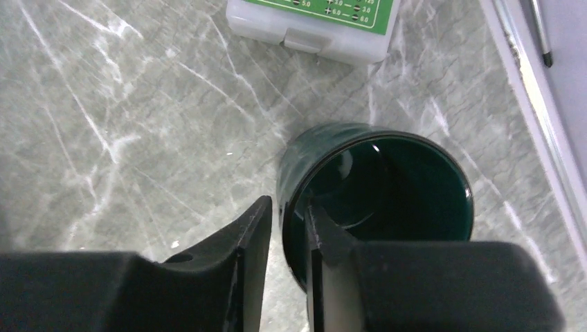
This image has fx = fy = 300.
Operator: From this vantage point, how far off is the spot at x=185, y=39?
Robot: 180 mm
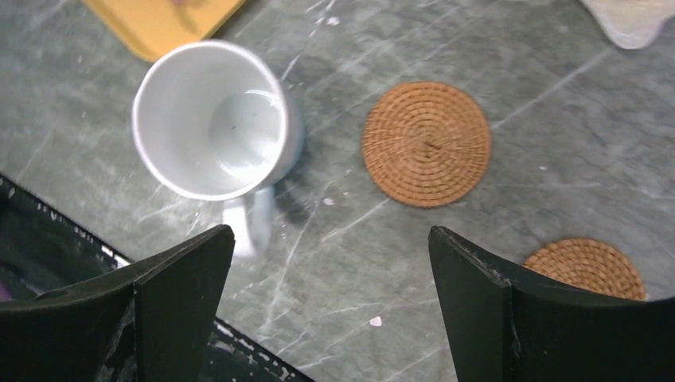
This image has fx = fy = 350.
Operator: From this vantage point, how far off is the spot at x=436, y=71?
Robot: 270 mm
